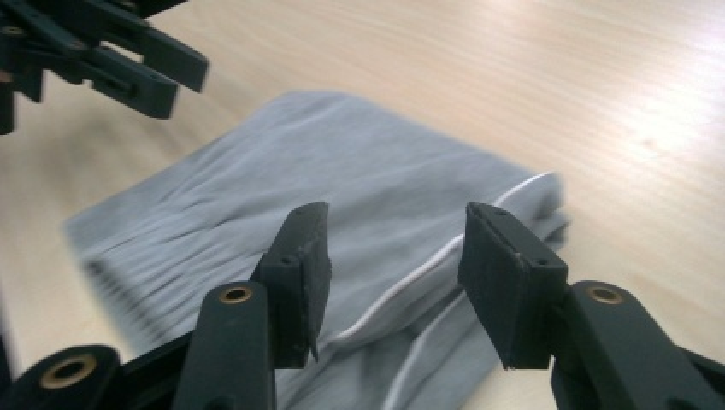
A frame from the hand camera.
The garment at (342, 180) and pixel (100, 151): which is further from the camera? Tell me briefly.
Pixel (100, 151) is the farther one.

Need depth of pixel (724, 166) from the camera. Tell me briefly.
22.2 cm or so.

What's the range from the camera to pixel (698, 193)? Tell me briefly.
Maybe 21.2 cm.

Could you check which is nearer to the camera, pixel (479, 383) or pixel (218, 282)? Tell me briefly.
I'd say pixel (479, 383).

